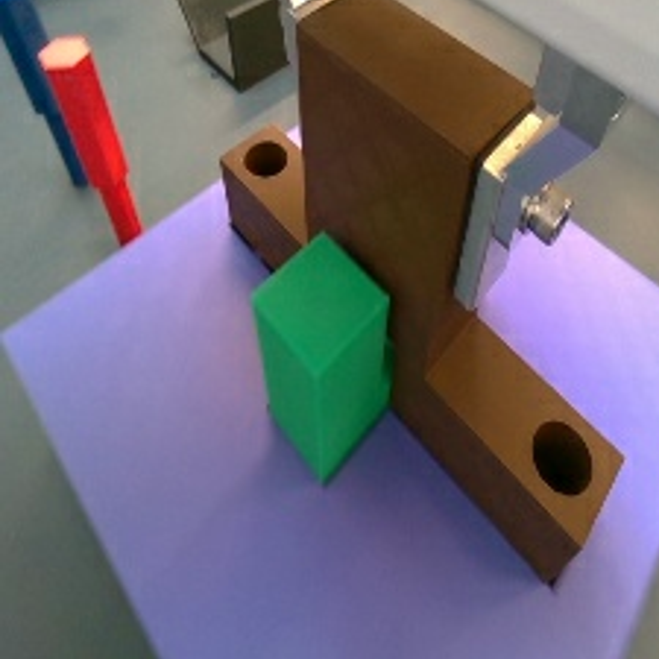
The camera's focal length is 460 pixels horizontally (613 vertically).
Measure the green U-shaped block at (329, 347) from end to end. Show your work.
Physical size ≈ 5.7 cm
Endpoints: (270, 407), (384, 293)
Apparent size = √((384 - 270)² + (407 - 293)²) = 161 px
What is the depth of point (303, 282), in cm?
14.1
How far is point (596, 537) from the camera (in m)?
0.16
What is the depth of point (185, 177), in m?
0.32
